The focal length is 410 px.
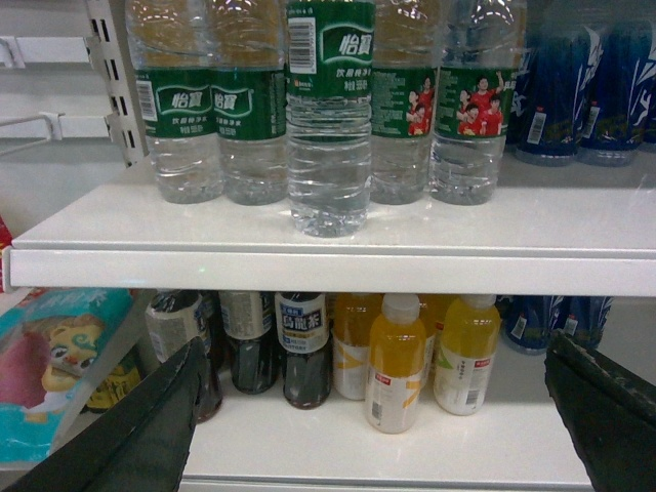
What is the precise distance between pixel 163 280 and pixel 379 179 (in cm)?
20.1

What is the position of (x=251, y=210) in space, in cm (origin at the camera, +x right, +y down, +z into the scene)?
(-7.5, -4.1, 36.9)

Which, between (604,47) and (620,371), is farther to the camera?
(604,47)

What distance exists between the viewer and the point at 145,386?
8.2 centimetres

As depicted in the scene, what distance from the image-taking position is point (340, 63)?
9.96 inches

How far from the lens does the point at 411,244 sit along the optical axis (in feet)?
1.015

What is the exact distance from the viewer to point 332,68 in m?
0.253

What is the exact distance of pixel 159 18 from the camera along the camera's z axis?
311 millimetres

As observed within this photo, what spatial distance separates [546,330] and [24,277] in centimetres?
63.5

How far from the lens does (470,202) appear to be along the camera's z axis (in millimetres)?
378

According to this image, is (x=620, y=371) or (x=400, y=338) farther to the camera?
(x=400, y=338)

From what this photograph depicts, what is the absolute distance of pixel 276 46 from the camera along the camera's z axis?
32.4 centimetres

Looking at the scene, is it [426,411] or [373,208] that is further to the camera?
[426,411]

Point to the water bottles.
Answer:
(330, 113)

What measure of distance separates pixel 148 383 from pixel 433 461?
0.470 m

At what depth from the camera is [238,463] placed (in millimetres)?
474

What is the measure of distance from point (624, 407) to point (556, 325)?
24.64 inches

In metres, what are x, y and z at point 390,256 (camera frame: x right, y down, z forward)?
(0.041, 0.000, 0.303)
